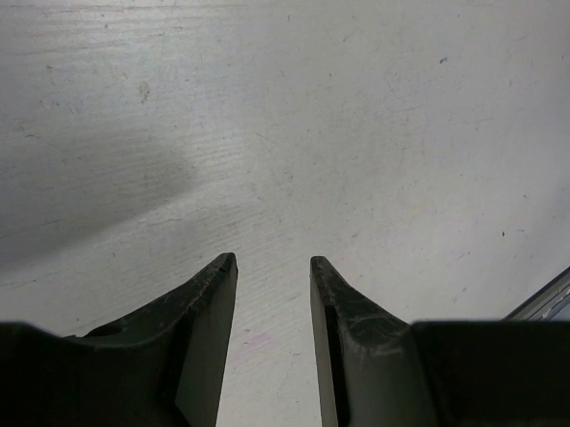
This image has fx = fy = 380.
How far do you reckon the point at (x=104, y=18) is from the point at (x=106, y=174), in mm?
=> 59
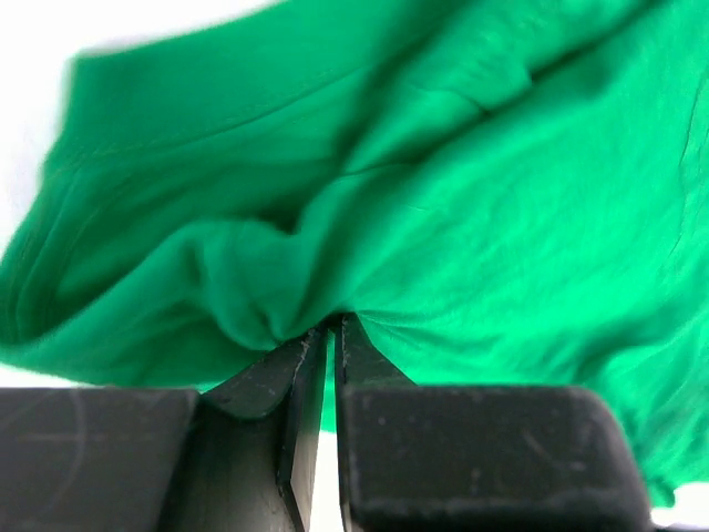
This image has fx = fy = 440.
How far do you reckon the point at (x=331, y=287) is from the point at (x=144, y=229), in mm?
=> 52
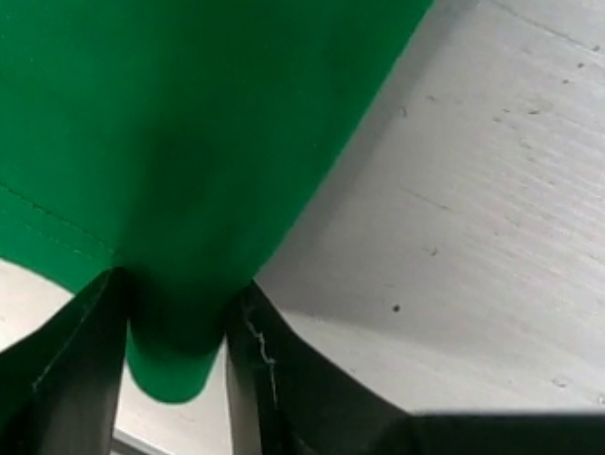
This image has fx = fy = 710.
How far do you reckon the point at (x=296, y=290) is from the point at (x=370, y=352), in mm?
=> 21
